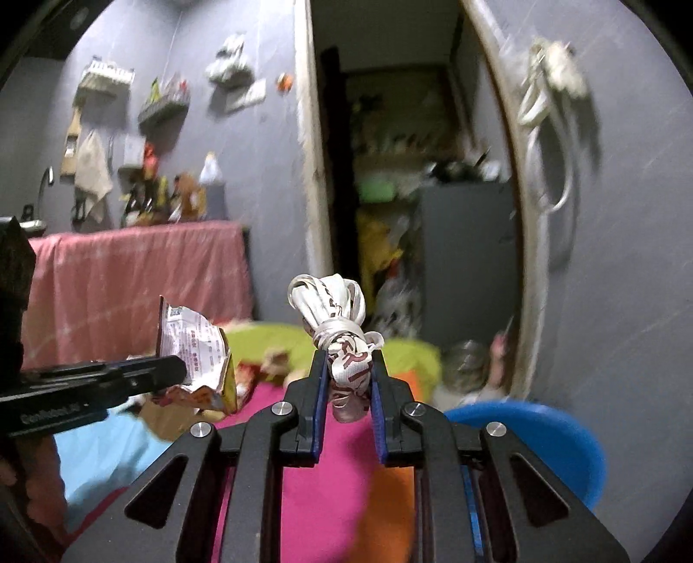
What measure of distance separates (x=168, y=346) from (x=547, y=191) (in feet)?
3.03

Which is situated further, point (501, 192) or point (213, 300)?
point (501, 192)

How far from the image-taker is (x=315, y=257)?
823mm

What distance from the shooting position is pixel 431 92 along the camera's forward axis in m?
1.61

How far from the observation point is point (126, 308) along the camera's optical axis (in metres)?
0.38

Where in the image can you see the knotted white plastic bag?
(342, 329)

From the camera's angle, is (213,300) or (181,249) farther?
(213,300)

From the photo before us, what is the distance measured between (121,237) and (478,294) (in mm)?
1237

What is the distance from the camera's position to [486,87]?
1.01m

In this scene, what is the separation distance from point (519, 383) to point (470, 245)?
0.60m

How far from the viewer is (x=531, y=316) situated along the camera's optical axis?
71.8 centimetres

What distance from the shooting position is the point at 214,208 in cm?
69.7

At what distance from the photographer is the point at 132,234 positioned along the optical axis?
390mm

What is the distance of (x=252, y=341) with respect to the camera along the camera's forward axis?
425mm

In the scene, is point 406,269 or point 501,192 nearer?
point 501,192

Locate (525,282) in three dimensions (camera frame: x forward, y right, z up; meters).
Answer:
(0.728, 0.596, 0.021)

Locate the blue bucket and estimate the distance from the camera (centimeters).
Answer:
(532, 438), 28.1 centimeters

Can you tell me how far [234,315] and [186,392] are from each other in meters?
0.63

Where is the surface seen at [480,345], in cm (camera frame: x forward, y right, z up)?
(103.8, 59.5, -24.9)
